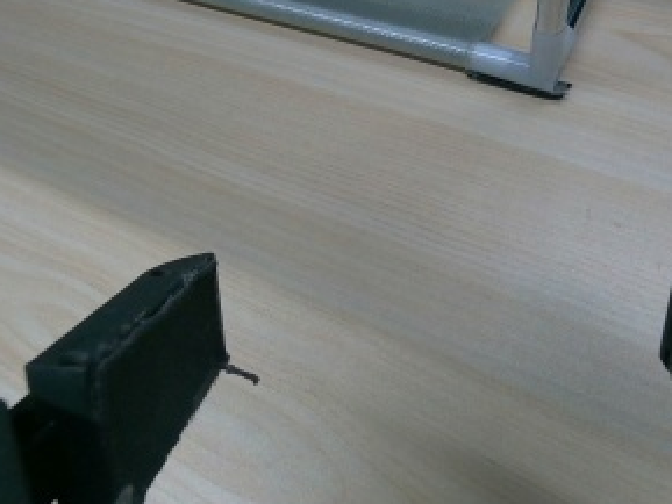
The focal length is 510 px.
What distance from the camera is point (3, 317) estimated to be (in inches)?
7.69

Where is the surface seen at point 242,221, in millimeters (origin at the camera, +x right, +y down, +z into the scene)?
(-33, -11, 191)

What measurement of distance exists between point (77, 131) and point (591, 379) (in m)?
0.225

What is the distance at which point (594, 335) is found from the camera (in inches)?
5.69

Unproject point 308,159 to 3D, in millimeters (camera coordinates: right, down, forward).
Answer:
(-10, -36, 197)

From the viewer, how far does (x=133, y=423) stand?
0.070 m

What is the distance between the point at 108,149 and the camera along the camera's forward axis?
22.2cm

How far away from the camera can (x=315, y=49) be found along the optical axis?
0.224 metres

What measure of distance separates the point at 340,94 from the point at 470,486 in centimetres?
15.3

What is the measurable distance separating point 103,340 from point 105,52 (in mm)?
226

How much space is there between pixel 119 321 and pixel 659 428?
137mm

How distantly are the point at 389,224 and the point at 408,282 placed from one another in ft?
0.077

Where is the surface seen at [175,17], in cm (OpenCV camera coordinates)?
(-7.6, -11.4, 25.3)

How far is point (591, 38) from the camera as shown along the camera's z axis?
19.4cm

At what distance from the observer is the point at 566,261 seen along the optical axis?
0.157 metres

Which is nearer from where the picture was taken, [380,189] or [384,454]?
[384,454]

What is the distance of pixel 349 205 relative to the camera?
0.604ft

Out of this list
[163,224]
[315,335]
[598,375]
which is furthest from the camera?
[163,224]

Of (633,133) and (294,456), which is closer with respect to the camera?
(294,456)

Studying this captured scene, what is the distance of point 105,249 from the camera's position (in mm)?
199

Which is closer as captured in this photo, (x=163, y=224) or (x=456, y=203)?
(x=456, y=203)

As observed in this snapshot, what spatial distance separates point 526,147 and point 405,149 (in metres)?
0.045

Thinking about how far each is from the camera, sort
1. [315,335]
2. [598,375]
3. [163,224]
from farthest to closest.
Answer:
[163,224]
[315,335]
[598,375]
